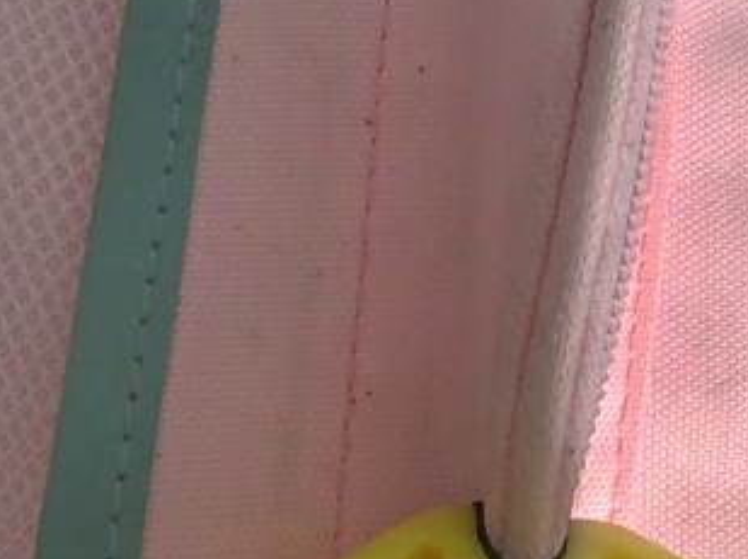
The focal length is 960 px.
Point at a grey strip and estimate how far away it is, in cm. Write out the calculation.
Position in the image: (107, 422)
Endpoints: (95, 212), (186, 226)
Span in the image = sqrt((186 - 95)^2 + (226 - 212)^2) = 92 px
True span: about 1.1 cm
Depth = focal length * true span / span in the image = 960 * 1.1 / 92 = 11.5 cm
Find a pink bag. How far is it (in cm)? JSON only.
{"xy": [565, 90], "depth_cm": 10.0}
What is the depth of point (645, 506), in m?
0.112
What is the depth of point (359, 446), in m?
0.113
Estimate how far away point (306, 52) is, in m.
0.119
